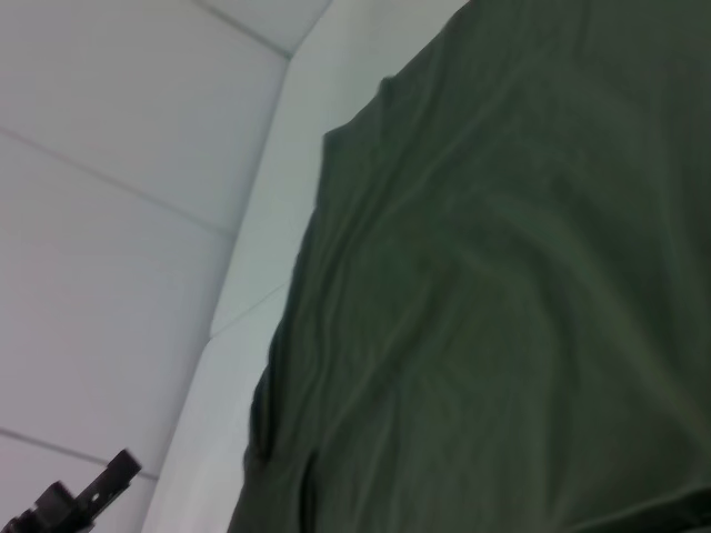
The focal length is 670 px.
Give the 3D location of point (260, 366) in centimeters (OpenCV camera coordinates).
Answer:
(-10.9, 10.4, 72.4)

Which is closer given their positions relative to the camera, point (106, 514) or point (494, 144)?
point (494, 144)

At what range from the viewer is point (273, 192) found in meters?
0.963

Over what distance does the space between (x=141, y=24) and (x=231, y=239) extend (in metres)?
0.370

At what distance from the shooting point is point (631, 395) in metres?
0.281

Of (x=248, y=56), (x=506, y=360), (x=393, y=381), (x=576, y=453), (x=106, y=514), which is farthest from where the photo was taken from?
(x=248, y=56)

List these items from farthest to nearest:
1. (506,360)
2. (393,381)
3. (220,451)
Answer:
(220,451), (393,381), (506,360)

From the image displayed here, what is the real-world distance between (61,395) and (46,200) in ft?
0.880

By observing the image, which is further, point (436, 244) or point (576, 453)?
point (436, 244)

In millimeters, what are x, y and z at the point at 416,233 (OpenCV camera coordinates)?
(41, -28, 509)

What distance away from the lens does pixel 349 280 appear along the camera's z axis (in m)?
0.584

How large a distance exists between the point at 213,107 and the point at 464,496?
2.995ft

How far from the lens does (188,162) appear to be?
1.067 m

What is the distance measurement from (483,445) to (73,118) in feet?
2.801

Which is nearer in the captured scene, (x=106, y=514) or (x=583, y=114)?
(x=583, y=114)

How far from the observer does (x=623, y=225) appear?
327 mm

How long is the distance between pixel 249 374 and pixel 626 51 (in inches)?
20.21

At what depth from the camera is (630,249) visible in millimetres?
318

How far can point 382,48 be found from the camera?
776mm

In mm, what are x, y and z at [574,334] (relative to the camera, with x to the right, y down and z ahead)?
(101, 31, 323)

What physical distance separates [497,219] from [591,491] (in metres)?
0.192

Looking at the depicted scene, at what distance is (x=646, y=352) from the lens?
0.285 meters

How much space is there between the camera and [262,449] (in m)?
0.585
